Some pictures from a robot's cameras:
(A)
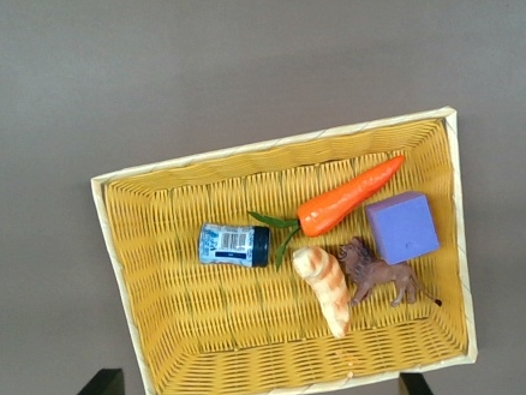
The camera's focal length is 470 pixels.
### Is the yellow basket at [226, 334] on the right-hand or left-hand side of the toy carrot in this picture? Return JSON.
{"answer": "left"}

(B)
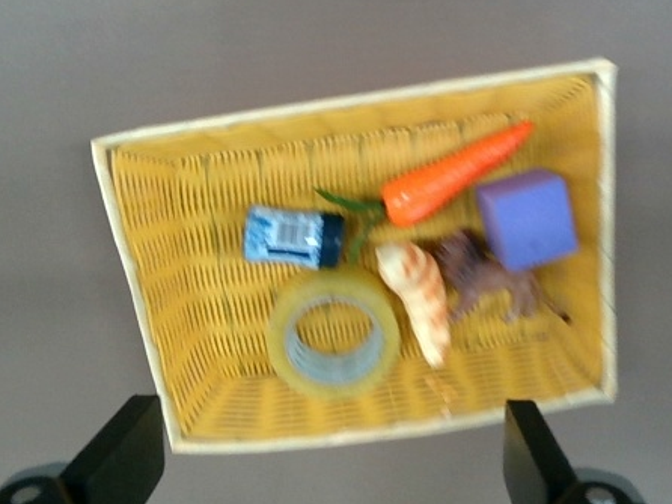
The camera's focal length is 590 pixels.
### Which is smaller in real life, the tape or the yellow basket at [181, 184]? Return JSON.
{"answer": "tape"}

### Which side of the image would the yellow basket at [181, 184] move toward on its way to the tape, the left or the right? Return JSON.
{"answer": "right"}

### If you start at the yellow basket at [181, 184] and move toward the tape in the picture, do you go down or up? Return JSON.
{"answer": "down"}

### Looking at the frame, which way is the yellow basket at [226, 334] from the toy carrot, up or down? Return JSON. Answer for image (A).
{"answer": "down"}

